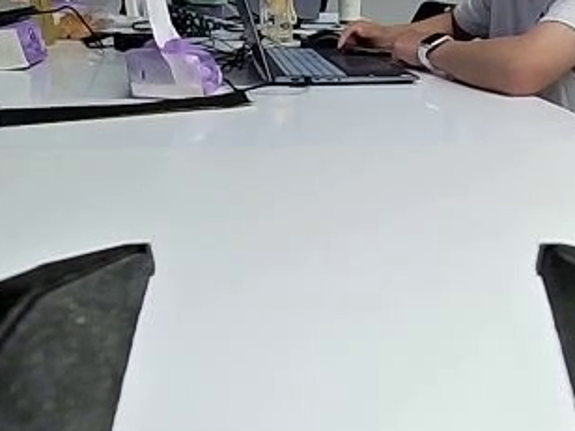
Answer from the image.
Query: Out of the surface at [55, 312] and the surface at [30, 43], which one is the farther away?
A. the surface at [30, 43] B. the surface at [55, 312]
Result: A. the surface at [30, 43]
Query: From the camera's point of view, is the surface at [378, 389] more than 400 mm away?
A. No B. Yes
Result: A. No
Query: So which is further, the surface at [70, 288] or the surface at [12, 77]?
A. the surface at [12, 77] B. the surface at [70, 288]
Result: A. the surface at [12, 77]
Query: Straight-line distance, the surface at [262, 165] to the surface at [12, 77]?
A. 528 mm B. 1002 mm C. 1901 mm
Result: A. 528 mm
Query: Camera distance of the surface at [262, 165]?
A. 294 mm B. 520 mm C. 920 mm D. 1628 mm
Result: B. 520 mm
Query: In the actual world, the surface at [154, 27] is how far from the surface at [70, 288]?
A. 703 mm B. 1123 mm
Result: A. 703 mm
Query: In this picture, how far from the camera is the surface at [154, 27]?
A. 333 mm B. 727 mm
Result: B. 727 mm
